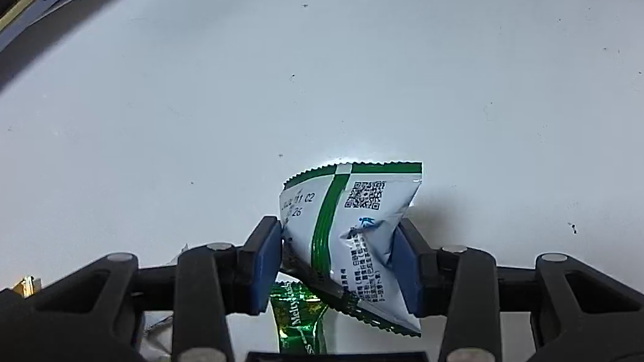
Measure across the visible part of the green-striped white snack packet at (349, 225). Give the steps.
Actual span ≈ 4.6 cm
Edge pixels: (349, 313), (350, 164)
Span in pixels = √((350 − 349)² + (313 − 164)²) = 149 px
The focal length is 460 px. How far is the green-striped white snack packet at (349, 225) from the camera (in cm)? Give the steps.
Depth = focal length × actual span / span in pixels = 460 × 4.6 / 149 = 14.2 cm
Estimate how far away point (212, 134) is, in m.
0.254
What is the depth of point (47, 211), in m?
0.267
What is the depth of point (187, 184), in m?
0.248
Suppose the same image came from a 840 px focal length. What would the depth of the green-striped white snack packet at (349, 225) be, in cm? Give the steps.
Depth = focal length × actual span / span in pixels = 840 × 4.6 / 149 = 25.9 cm
